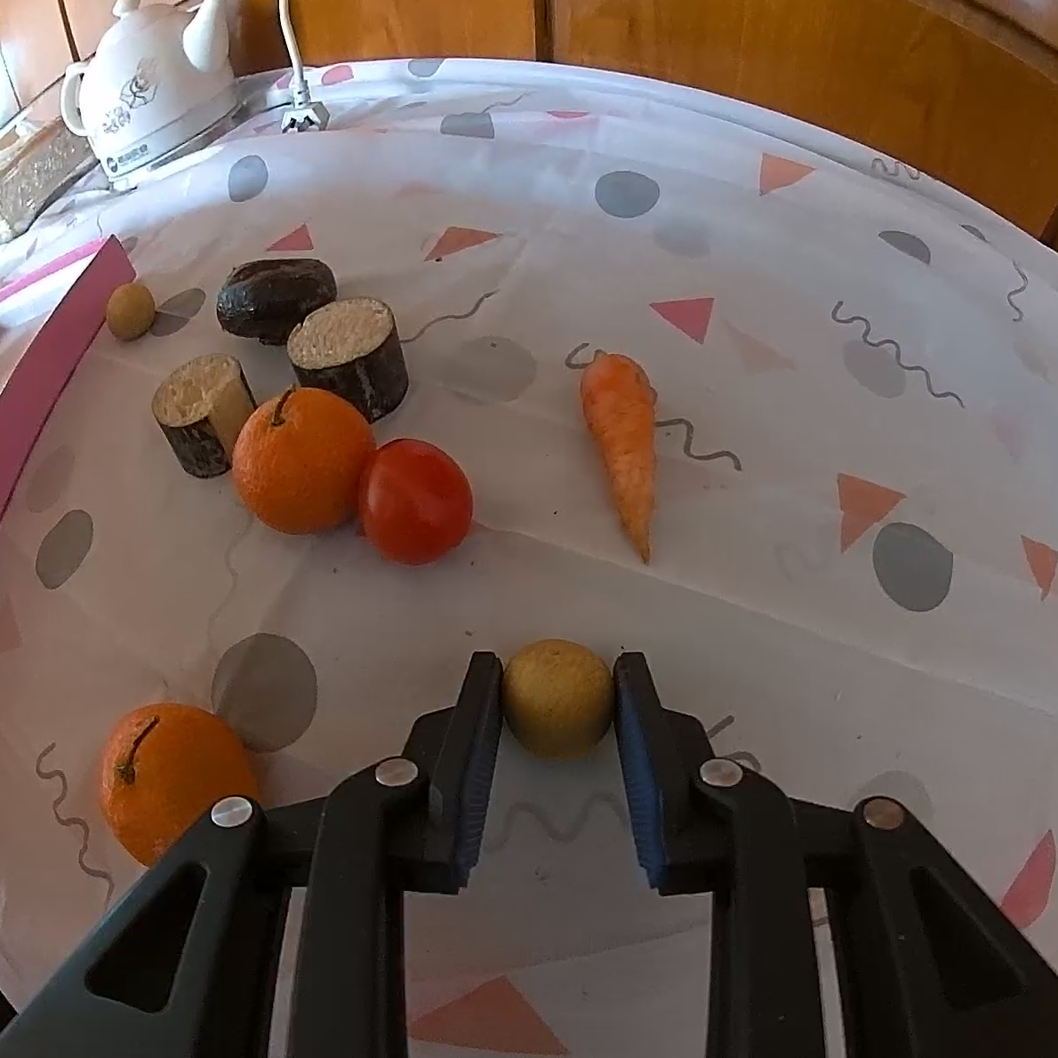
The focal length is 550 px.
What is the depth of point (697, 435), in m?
0.164
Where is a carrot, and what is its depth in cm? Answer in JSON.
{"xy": [624, 445], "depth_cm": 14.6}
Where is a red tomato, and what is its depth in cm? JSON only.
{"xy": [415, 500], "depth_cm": 12.5}
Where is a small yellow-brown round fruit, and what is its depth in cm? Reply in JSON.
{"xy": [557, 709], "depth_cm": 10.7}
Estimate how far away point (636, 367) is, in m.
0.154
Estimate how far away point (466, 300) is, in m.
0.193
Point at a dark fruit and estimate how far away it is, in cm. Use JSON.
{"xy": [276, 299], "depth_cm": 15.8}
